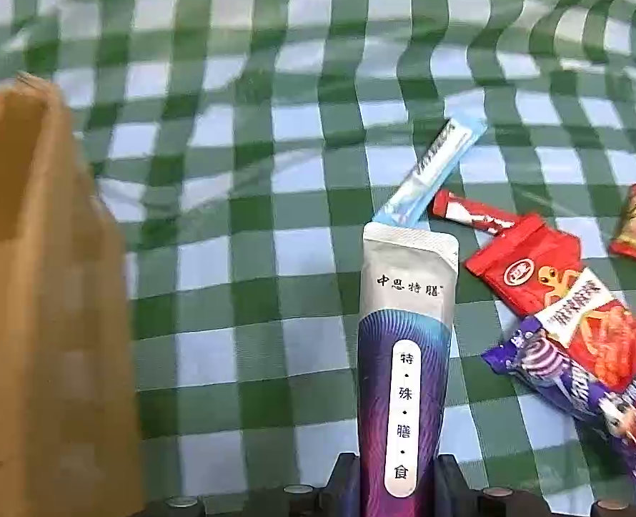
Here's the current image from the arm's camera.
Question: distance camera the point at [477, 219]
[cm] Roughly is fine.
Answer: Estimated at 32 cm.

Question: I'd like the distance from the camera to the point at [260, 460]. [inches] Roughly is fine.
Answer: 10 in or so.

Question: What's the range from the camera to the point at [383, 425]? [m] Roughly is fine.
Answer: Approximately 0.13 m.

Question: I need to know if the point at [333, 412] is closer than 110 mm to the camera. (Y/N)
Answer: N

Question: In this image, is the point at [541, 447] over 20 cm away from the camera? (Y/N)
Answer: Y

